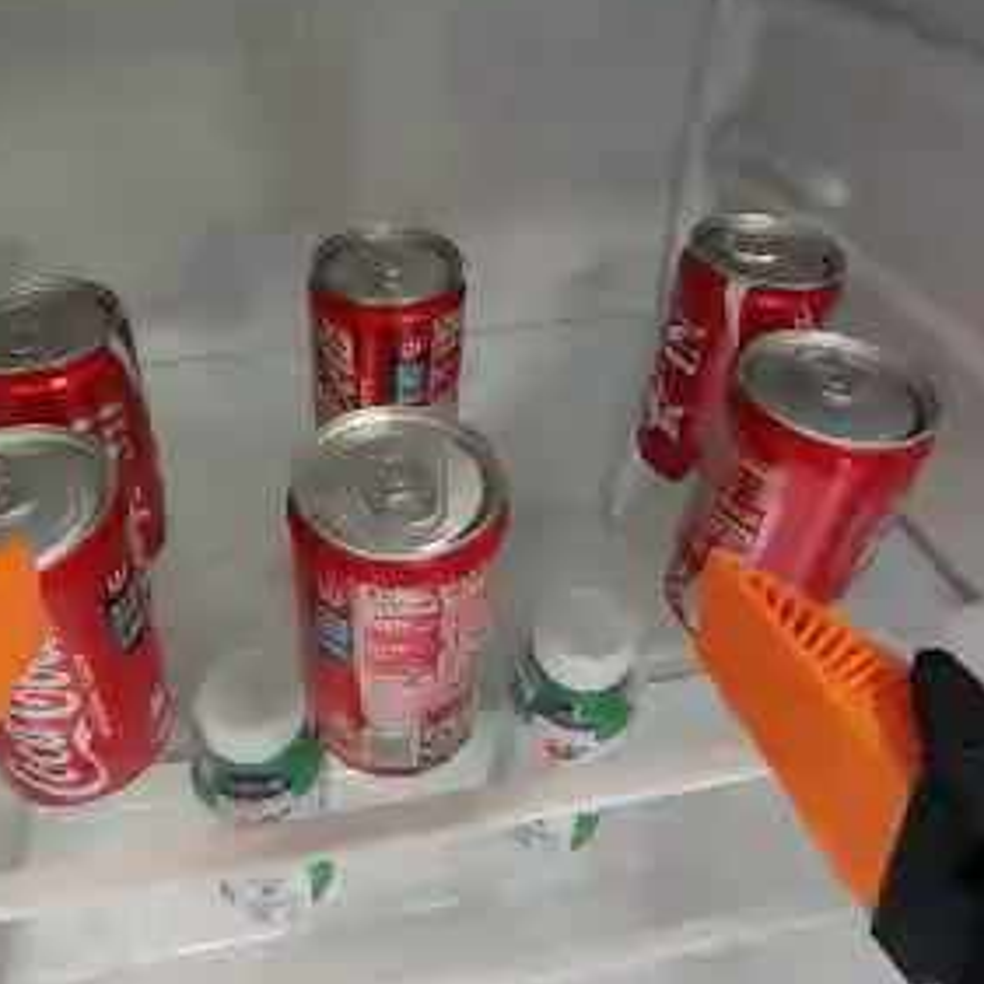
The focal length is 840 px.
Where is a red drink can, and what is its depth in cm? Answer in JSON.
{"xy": [383, 285], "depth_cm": 28.5}
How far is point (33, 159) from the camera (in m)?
0.382
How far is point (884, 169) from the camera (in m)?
0.318
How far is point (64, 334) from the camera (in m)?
0.265
